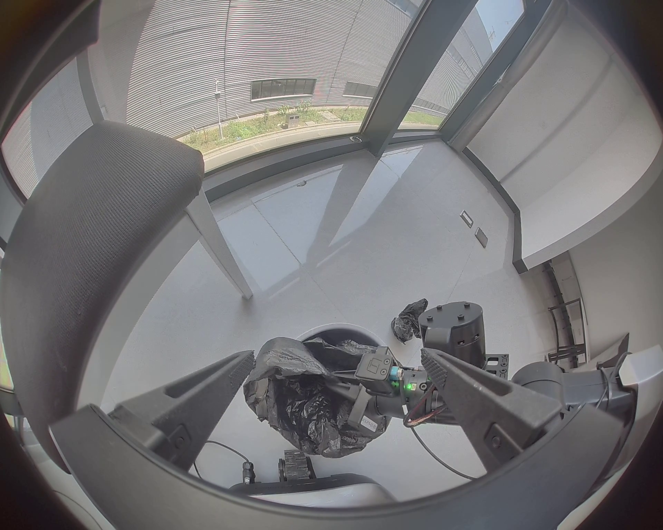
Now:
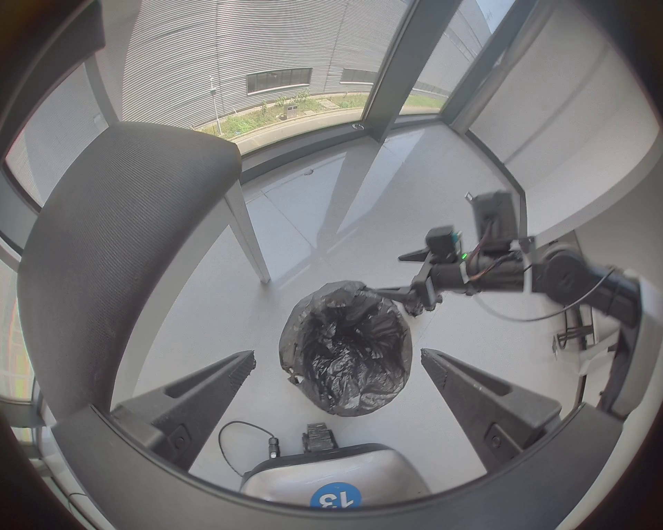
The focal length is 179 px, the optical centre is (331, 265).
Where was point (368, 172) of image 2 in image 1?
[363, 186]
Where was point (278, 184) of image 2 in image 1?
[269, 193]
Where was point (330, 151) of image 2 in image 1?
[326, 163]
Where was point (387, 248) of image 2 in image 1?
[378, 265]
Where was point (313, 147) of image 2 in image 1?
[308, 157]
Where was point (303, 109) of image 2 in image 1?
[304, 119]
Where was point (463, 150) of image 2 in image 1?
[460, 168]
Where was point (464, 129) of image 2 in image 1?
[462, 147]
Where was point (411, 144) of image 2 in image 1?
[408, 160]
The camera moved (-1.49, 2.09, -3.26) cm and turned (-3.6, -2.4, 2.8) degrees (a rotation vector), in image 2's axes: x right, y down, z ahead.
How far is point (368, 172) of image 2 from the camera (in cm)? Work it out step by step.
Match in image 1: (363, 186)
Lens distortion: too large to triangulate
Depth ≈ 82.0 cm
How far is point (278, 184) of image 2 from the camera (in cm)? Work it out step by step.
Match in image 1: (269, 193)
Lens distortion: too large to triangulate
Depth ≈ 67.6 cm
